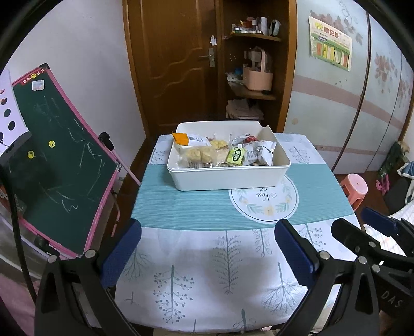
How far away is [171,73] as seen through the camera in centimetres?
128.5

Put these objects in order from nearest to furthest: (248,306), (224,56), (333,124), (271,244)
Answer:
(248,306) < (271,244) < (333,124) < (224,56)

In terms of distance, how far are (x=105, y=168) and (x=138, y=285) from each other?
56.1 centimetres

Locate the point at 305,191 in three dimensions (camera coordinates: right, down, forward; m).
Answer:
(0.302, 0.047, 0.410)

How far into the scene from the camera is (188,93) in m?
1.454

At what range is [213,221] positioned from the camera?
1.198 feet

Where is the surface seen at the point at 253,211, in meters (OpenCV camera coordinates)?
(0.117, 0.091, 0.378)

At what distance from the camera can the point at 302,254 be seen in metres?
0.066

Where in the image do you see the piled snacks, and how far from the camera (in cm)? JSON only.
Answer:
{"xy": [222, 154], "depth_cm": 46.2}

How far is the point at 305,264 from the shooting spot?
6.0cm

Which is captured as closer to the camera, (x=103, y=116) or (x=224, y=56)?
(x=103, y=116)

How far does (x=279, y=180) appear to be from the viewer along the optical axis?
409 mm

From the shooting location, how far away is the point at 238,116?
3.959 feet

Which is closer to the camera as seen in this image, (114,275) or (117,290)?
(114,275)

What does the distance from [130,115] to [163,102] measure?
1.223 feet

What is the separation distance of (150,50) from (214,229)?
1601 millimetres

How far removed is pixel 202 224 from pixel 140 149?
4.935 ft

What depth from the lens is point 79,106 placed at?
67.5 centimetres
